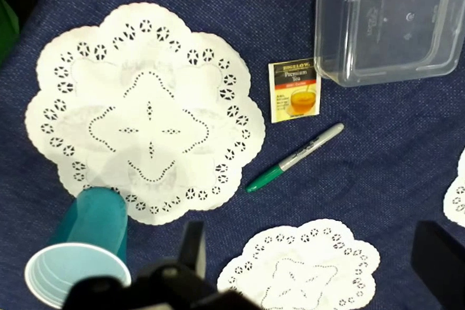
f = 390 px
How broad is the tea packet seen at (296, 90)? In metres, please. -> Around 0.056 m across.
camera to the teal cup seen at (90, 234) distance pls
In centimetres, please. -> Approximately 36.8 cm.
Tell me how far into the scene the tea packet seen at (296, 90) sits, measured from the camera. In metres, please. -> 0.411 m or so.
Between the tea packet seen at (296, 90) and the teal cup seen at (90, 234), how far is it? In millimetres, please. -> That's roughly 254 mm.
